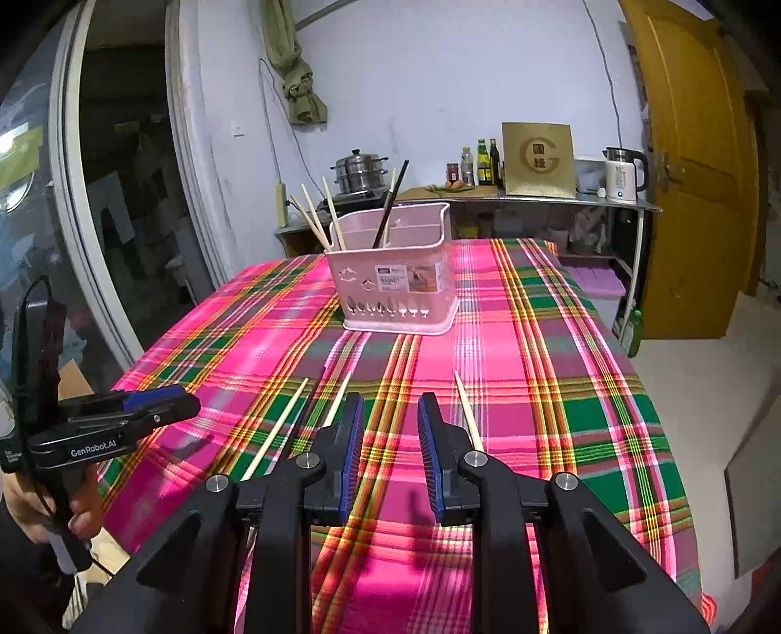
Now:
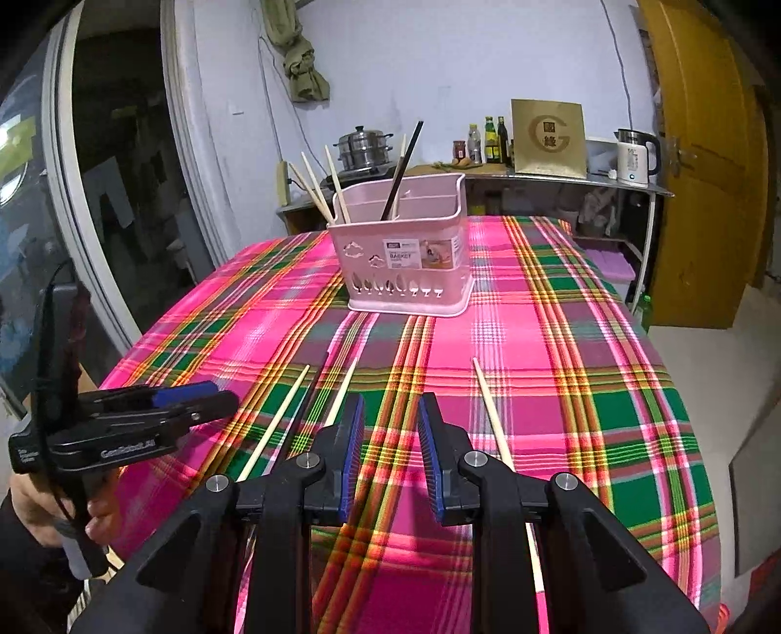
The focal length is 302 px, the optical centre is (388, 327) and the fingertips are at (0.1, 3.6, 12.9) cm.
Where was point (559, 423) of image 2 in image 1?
[531, 426]
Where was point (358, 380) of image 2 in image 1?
[351, 391]
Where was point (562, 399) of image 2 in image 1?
[534, 405]
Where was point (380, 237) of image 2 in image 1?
[372, 263]
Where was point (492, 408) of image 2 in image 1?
[469, 414]
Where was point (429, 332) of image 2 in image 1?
[416, 348]
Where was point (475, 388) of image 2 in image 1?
[455, 397]
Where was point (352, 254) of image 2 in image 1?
[346, 279]
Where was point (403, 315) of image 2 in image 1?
[393, 333]
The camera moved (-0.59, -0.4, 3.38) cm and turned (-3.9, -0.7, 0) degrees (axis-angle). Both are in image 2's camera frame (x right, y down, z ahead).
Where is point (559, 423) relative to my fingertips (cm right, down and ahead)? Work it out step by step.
Same point in image 1: (531, 426)
Lens distortion: too large to triangulate
Estimated depth ≈ 18.6 cm
Right of the camera ≈ 12.4 cm
Down from the camera ≈ 7.0 cm
Offset = (right, down, depth) - fingertips = (12.4, 7.0, 18.6) - (0.1, 3.6, 12.9) = (12.3, 3.4, 5.7) cm
Between the fingers? no
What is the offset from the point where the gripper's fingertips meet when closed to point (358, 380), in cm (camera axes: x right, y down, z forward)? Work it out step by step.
Same point in image 1: (351, 391)
Lens distortion: small
Corrected for the turn = (351, 391) rotated by (3.9, 0.7, 0) degrees = (355, 370)
Disparity in y = 370 - 380 = -10 px
Pixels from centre = 370 - 327 = 43 px
Depth = (focal length × move down - pixels from centre × move ahead) / disparity = (302 × (-0.4) - 43 × 3.38) / (-10) = (-120.8 - 145.34) / (-10) = -266.14 / (-10) = 26.6 cm
Right of the camera = (x - centre x) × depth / focal length = (358 - 388) × 26.6 / 302 = -2.6 cm
Down from the camera = (y - centre y) × depth / focal length = (380 - 327) × 26.6 / 302 = 4.7 cm
Offset = (right, down, depth) - fingertips = (-2.6, 4.7, 26.6) - (0.1, 3.6, 12.9) = (-2.7, 1.1, 13.7) cm
Between the fingers? no
